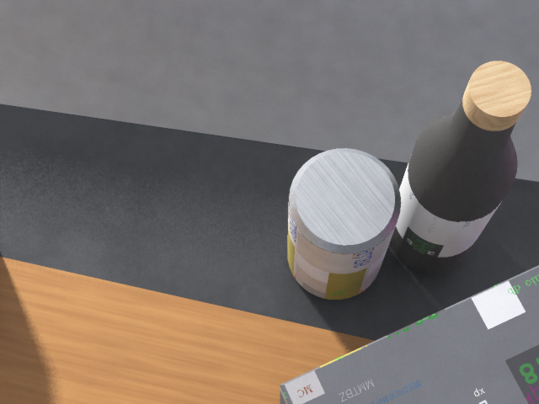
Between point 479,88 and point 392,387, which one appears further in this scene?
point 479,88

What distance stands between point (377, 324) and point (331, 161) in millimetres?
146

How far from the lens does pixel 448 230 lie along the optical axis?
22.87 inches

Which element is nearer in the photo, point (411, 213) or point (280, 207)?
point (411, 213)

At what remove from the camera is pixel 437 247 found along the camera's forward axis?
24.28 inches

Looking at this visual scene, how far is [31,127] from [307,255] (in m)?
0.25

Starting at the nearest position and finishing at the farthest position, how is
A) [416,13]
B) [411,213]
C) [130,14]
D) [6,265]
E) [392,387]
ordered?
1. [392,387]
2. [411,213]
3. [6,265]
4. [416,13]
5. [130,14]

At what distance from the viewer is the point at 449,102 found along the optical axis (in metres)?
1.10

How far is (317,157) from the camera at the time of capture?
57.3 centimetres

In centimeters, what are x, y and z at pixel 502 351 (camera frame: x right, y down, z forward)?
(10.5, 6.8, 43.5)

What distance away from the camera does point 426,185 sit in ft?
1.79

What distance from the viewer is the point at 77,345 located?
0.66m

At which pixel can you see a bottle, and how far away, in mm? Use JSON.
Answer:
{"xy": [461, 171], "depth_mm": 520}

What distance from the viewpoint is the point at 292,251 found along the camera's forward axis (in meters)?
0.62

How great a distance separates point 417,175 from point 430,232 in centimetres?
5.9

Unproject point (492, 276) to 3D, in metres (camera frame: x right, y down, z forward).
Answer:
(0.155, 0.052, 0.672)

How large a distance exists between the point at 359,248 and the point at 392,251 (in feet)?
0.42

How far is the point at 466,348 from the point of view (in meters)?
0.44
